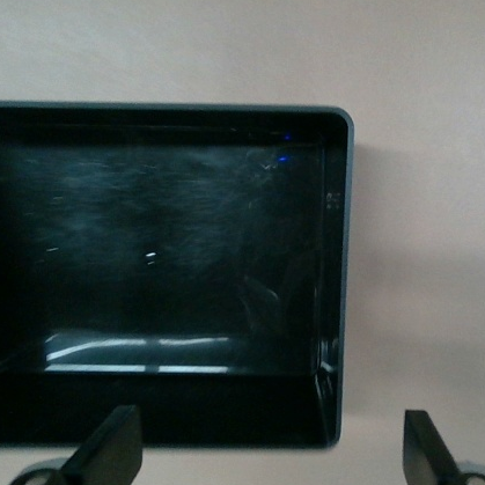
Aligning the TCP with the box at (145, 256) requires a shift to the left.
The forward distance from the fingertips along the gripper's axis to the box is 241 millimetres.
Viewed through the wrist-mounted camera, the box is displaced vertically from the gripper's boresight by 33 millimetres up.
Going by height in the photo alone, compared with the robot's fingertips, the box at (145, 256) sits higher.
